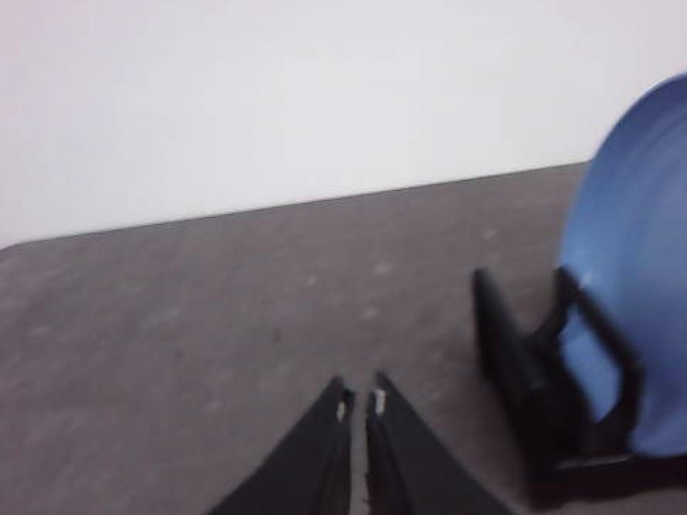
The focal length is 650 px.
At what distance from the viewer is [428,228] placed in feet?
2.115

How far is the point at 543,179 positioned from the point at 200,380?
44.4cm

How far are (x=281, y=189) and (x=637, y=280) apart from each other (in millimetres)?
443

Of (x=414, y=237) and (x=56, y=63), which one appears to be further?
(x=56, y=63)

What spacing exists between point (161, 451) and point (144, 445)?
1.5cm

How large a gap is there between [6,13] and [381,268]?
0.454m

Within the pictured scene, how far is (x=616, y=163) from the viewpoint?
410mm

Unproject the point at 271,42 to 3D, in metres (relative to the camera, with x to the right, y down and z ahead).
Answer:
(-0.075, -0.225, 0.674)

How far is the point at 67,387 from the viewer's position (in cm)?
48.8

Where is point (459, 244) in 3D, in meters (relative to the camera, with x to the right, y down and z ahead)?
(0.109, -0.012, 0.606)

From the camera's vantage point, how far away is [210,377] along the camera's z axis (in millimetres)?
475

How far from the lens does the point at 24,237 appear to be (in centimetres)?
75.6

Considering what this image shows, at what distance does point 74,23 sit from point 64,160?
0.483 ft

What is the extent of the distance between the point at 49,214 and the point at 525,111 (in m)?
0.551

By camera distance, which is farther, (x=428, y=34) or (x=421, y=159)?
(x=421, y=159)

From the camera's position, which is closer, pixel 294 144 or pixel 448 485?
pixel 448 485

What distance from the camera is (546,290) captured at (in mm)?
513

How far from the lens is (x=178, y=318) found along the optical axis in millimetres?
557

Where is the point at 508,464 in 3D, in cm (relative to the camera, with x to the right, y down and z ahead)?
(9.1, 11.4, 36.0)

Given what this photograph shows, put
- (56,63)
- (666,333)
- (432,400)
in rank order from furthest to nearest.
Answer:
(56,63), (432,400), (666,333)

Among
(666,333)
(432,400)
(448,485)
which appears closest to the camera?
(448,485)

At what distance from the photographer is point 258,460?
15.45 inches

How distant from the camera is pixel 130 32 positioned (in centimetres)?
66.4
